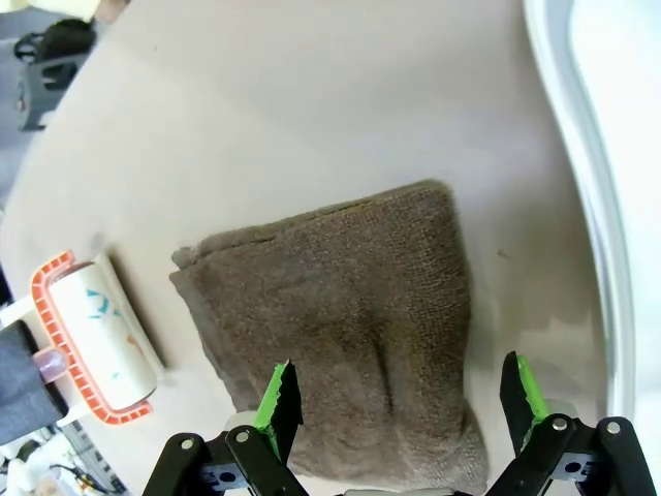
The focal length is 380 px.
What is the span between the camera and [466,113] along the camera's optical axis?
11.9 cm

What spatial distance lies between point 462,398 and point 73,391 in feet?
0.874

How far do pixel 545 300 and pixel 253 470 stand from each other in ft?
0.386

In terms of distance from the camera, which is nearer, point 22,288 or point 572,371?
point 572,371

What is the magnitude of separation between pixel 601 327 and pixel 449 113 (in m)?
0.101

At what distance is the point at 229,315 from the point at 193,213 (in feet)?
0.194

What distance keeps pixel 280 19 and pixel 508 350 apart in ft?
0.554

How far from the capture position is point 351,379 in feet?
0.562

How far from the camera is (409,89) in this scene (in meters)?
0.126

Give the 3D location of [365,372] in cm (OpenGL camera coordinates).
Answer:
(1.8, -5.2, -16.7)

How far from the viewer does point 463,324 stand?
14.3 centimetres

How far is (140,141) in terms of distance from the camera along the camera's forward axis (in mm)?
201

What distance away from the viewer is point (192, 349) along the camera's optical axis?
9.62 inches

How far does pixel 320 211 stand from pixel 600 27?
0.437 ft

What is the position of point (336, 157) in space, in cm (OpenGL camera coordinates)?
(0.5, 4.1, -14.9)

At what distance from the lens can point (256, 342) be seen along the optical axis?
0.193m

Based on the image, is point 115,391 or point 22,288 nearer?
point 115,391

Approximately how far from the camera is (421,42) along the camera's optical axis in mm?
117

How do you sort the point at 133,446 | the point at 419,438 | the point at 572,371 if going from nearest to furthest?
the point at 572,371
the point at 419,438
the point at 133,446

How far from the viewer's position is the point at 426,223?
0.131 metres

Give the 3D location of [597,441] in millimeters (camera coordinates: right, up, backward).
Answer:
(70, -47, -71)

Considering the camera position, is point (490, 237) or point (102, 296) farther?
point (102, 296)

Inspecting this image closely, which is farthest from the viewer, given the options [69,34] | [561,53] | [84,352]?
[69,34]
